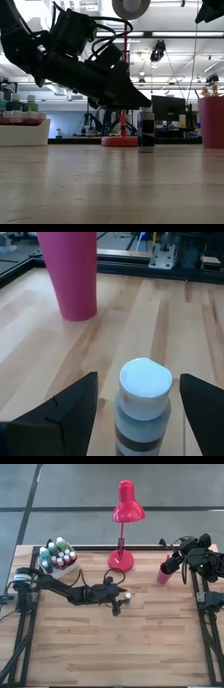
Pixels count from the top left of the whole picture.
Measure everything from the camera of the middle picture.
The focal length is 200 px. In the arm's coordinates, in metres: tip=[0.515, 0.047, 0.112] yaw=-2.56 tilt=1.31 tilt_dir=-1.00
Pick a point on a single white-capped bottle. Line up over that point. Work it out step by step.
Single white-capped bottle: pixel (145, 403)
Going straight down, the gripper lands at: (139, 381)
Gap right in the image ~ 0.002 m
Gap up in the image ~ -0.016 m
Image right, in the arm's axes = (cos(yaw), sin(yaw)) = (cos(-2.56), sin(-2.56)) = (-0.836, -0.549)
Image up, in the arm's axes = (-sin(yaw), cos(yaw)) = (0.549, -0.836)
Move = gap right * image right + gap up * image up = 0.002 * (-0.836, -0.549) + (-0.016) * (0.549, -0.836) = (-0.010, 0.012) m
New position = tip + move = (0.515, 0.047) + (-0.010, 0.012) = (0.505, 0.059) m
Distance to move = sqrt((-0.010)**2 + 0.012**2) = 0.016 m
Lined up before moving (within 0.02 m)? 0.016 < 0.02, so yes
